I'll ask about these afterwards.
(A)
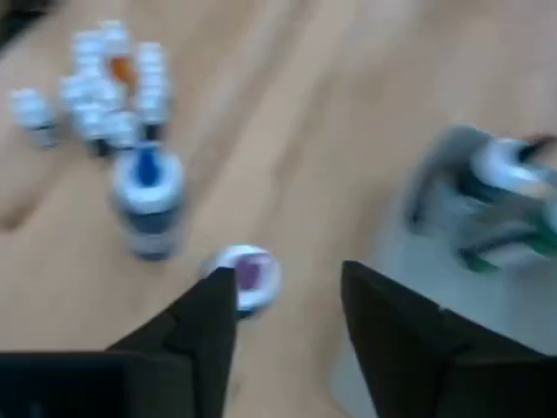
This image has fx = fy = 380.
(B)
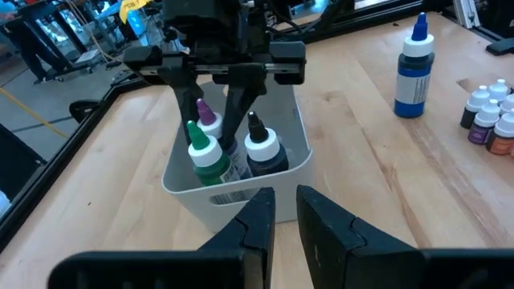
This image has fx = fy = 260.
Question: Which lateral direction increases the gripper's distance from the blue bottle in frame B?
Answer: left

